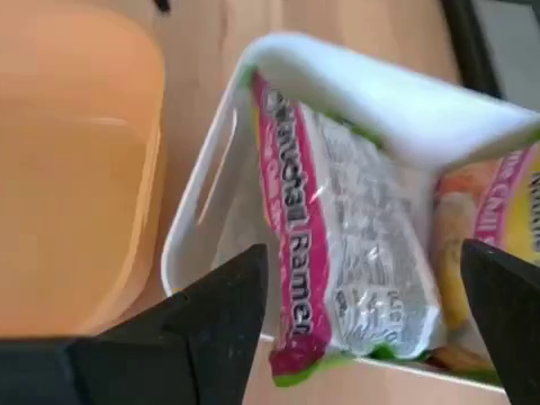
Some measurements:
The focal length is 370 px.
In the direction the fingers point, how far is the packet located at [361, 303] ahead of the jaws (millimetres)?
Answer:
31
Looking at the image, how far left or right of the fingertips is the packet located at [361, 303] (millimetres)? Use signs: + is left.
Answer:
-5
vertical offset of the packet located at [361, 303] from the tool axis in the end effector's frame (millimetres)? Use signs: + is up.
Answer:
-36
